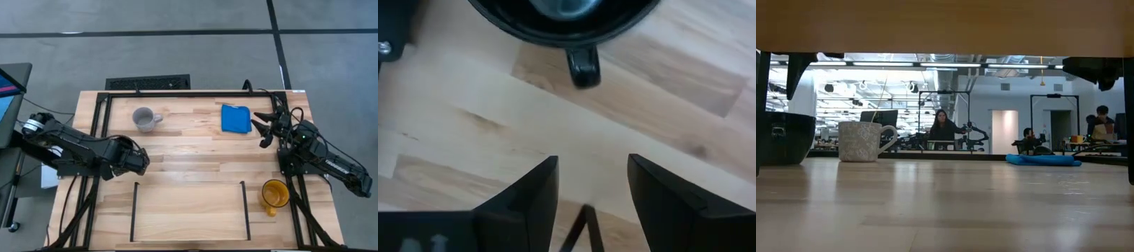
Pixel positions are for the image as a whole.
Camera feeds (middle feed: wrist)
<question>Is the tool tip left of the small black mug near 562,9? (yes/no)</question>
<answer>No.</answer>
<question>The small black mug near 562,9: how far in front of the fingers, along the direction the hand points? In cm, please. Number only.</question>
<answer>10.7</answer>
